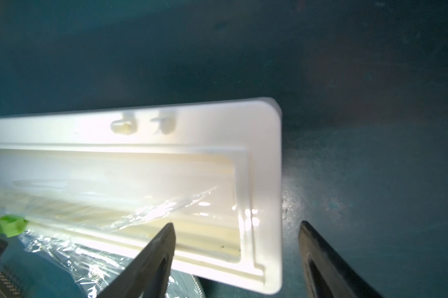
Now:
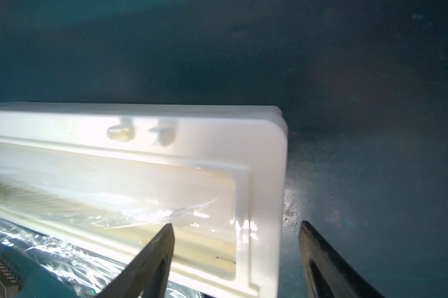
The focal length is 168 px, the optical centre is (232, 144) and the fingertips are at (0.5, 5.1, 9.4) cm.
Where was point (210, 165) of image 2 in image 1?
[210, 149]
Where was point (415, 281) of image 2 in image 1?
[402, 258]
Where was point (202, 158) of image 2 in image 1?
[202, 143]
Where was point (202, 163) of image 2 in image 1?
[203, 148]
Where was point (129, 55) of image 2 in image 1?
[122, 59]
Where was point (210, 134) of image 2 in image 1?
[208, 119]
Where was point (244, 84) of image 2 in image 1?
[228, 78]
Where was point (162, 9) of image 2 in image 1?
[151, 15]
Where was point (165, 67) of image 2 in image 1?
[154, 69]
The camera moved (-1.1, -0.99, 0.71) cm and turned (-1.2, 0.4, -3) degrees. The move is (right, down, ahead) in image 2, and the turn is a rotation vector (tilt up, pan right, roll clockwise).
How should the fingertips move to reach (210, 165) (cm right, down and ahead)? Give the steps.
Same point in image 1: (210, 149)
Lens distortion: small
Without the rotation = (210, 149) rotated by (1.2, -0.4, 3) degrees = (209, 144)
Disparity in y = 144 − 165 = -21 px
Pixels from centre = 144 − 144 = 0 px
Depth = (focal length × move down − pixels from centre × move ahead) ÷ disparity = (168 × (-0.99) − 0 × 0.71) ÷ (-21) = (-166.32 − 0) ÷ (-21) = -166.32 ÷ (-21) = 7.9 cm
Right of the camera = (x − centre x) × depth ÷ focal length = (210 − 232) × 7.9 ÷ 168 = -1.0 cm
Down from the camera = (y − centre y) × depth ÷ focal length = (165 − 144) × 7.9 ÷ 168 = 1.0 cm
From the fingertips = (right, down, depth) − fingertips = (-1.0, 1.0, 7.9) − (0.5, 5.1, 9.4) = (-1.5, -4.1, -1.5) cm
If I closed now, would that point be between the fingertips? no
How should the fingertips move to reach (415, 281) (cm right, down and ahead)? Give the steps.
Same point in image 1: (402, 258)
Lens distortion: small
Without the rotation = (402, 258) rotated by (1.2, -0.4, 3) degrees = (391, 261)
Disparity in x = 391 − 415 = -24 px
Pixels from centre = 391 − 232 = 159 px
Depth = (focal length × move right − pixels from centre × move ahead) ÷ disparity = (168 × (-1.1) − 159 × 0.71) ÷ (-24) = (-184.8 − 112.89) ÷ (-24) = -297.69 ÷ (-24) = 12.4 cm
Right of the camera ≈ 13.6 cm
Down from the camera ≈ 9.6 cm
From the fingertips = (right, down, depth) − fingertips = (13.6, 9.6, 12.4) − (0.5, 5.1, 9.4) = (13.1, 4.5, 3.0) cm
If I closed now, would that point be between the fingertips? no
